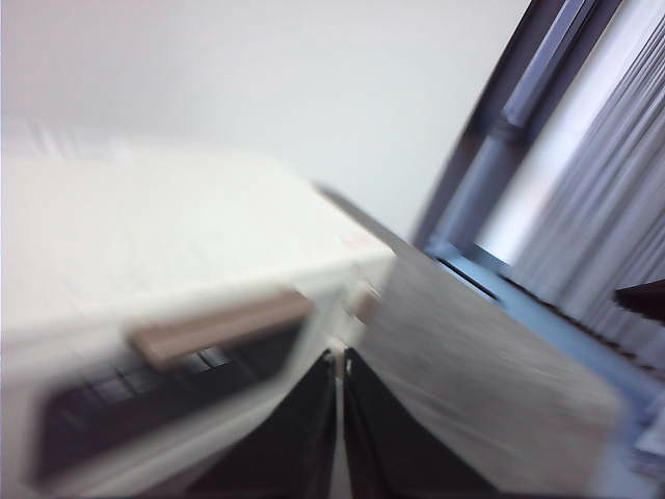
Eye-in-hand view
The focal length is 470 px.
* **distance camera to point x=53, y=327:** 23.2 centimeters
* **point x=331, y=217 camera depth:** 48.3 centimeters
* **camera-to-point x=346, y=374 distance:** 10.2 centimeters
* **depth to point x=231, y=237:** 36.2 centimeters
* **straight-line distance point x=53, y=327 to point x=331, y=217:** 29.2 centimeters
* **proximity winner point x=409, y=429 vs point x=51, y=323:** point x=409, y=429
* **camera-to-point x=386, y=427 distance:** 8.1 centimeters
